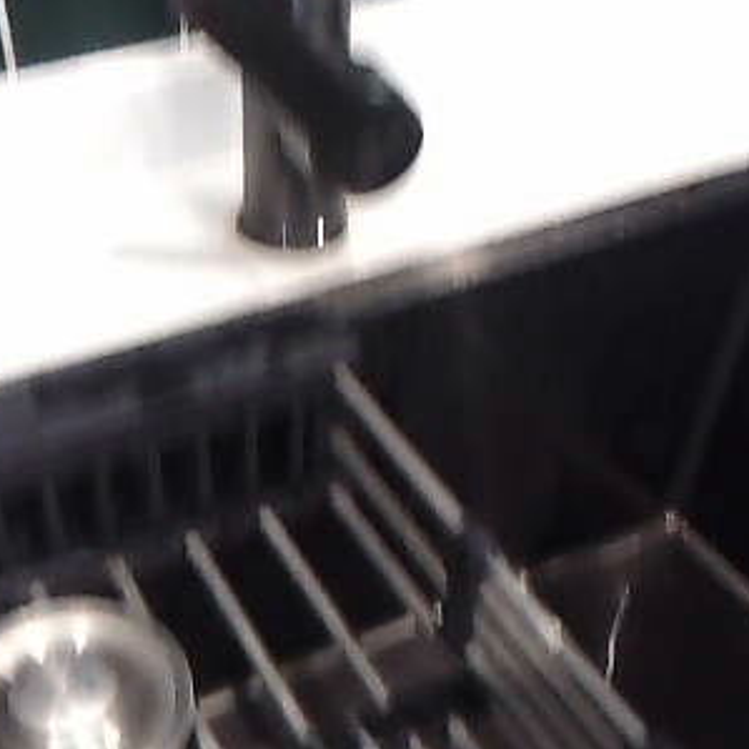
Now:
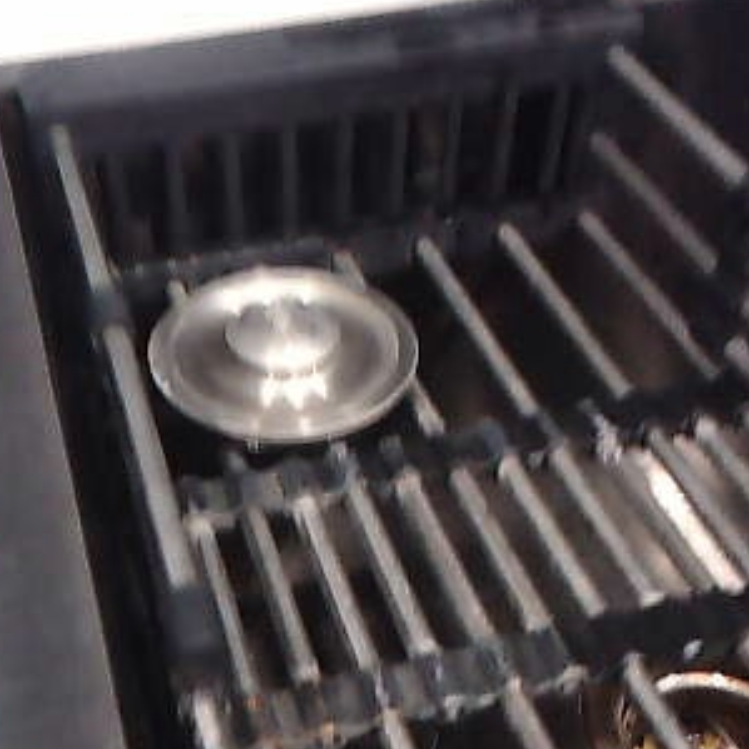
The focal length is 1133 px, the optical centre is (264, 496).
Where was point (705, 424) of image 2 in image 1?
[455, 724]
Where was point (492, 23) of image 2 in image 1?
[224, 359]
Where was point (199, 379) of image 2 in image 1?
out of view
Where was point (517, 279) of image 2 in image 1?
[280, 563]
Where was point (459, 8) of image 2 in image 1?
[195, 338]
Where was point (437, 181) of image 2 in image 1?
[195, 491]
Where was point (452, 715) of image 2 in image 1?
out of view
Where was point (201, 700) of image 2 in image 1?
out of view
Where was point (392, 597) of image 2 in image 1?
out of view
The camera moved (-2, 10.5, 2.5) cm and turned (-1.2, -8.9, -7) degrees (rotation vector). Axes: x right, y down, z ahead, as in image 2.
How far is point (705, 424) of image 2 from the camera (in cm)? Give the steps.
Match in image 1: (455, 724)
Lens distortion: small
Corrected for the turn = (455, 724) rotated by (1.2, 8.9, 7) degrees = (611, 741)
Parallax in y = 741 − 424 = 317 px
Pixels from centre = 741 − 496 = 245 px
Depth = (focal length × move down − pixels from centre × move ahead) / parallax = (1133 × 10.5 − 245 × 2.5) / 317 = (11896.5 − 612.5) / 317 = 11284 / 317 = 35.6 cm
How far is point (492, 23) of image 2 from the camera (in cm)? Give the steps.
Match in image 1: (224, 359)
Lens distortion: small
Corrected for the turn = (224, 359) rotated by (1.2, 8.9, 7) degrees = (419, 341)
Parallax in y = 341 − 23 = 318 px
Pixels from centre = 341 − 496 = -155 px
Depth = (focal length × move down − pixels from centre × move ahead) / parallax = (1133 × 10.5 − (-155) × 2.5) / 318 = (11896.5 − (-387.5)) / 318 = 12284 / 318 = 38.6 cm
